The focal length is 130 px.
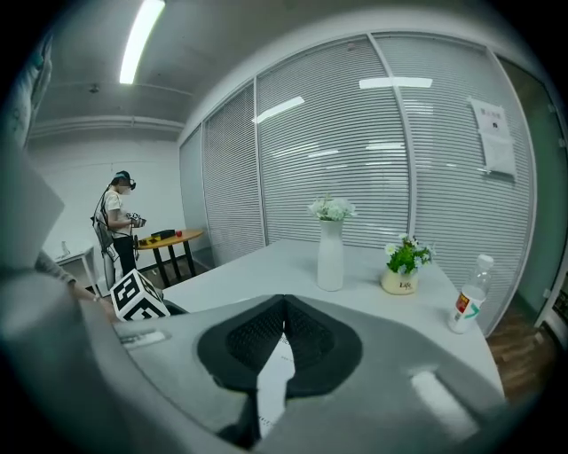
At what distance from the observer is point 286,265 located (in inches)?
25.28

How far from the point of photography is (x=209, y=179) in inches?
63.56

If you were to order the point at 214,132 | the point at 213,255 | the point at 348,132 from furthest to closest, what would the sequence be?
1. the point at 213,255
2. the point at 214,132
3. the point at 348,132

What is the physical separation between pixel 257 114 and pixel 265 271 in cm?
133.5

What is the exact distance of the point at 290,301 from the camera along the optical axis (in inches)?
3.84

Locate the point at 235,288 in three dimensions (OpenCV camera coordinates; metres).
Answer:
(-0.187, 0.231, 0.463)

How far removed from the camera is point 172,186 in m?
2.217

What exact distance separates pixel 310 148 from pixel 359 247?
0.765 meters

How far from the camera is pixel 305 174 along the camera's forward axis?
0.929 meters

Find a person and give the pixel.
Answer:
[115, 226]

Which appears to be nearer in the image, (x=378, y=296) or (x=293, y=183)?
(x=378, y=296)

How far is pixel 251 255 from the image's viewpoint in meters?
0.787

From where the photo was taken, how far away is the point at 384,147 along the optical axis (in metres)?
0.620

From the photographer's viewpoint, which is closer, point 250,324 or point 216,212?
point 250,324

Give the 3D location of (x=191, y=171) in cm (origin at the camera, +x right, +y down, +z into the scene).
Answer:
(-161.0, -96.0, 192.1)

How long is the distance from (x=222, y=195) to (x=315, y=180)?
1.147m

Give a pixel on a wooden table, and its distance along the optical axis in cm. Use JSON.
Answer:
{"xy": [188, 236], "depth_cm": 145.6}

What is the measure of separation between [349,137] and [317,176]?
33.1 cm

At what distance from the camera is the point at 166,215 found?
215.5 centimetres
